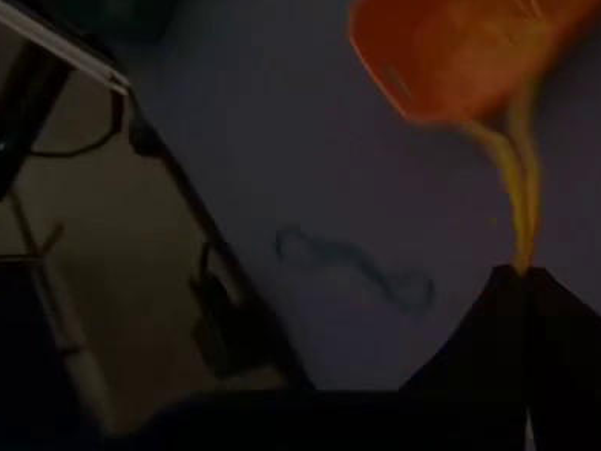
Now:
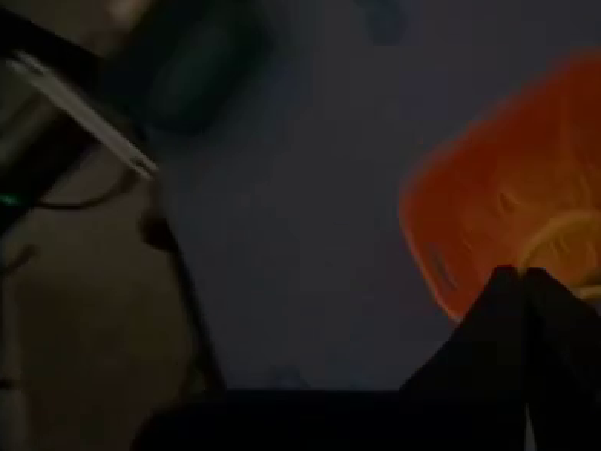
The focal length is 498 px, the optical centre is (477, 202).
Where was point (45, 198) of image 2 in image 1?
[40, 144]
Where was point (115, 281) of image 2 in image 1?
[144, 243]
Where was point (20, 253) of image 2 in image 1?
[51, 233]
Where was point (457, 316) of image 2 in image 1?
[417, 120]
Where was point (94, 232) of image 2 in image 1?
[112, 202]
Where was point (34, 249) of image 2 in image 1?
[62, 228]
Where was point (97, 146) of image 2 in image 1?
[74, 73]
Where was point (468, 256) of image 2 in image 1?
[429, 82]
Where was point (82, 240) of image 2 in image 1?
[103, 211]
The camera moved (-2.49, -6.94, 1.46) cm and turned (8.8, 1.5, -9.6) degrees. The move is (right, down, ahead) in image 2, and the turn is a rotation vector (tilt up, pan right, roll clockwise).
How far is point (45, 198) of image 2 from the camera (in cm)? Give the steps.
Match in image 1: (40, 144)
Lens distortion: too large to triangulate
Depth: about 58.7 cm
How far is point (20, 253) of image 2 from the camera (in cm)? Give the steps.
Match in image 1: (51, 233)
Lens distortion: too large to triangulate
Depth: about 212.4 cm
